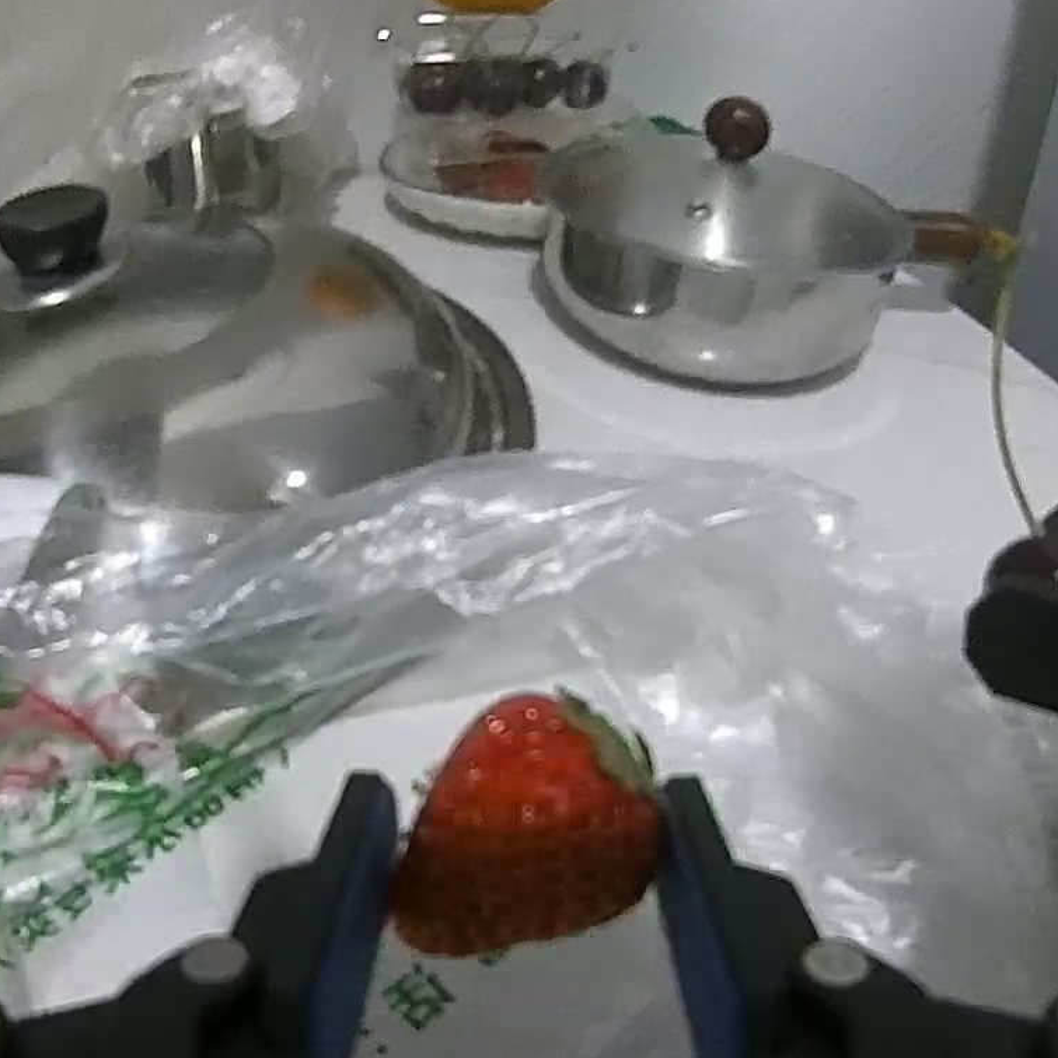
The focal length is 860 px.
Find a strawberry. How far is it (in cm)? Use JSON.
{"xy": [530, 845], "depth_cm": 10.0}
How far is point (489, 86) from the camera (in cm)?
39.3
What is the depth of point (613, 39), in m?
0.52
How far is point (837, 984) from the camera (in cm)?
7.3
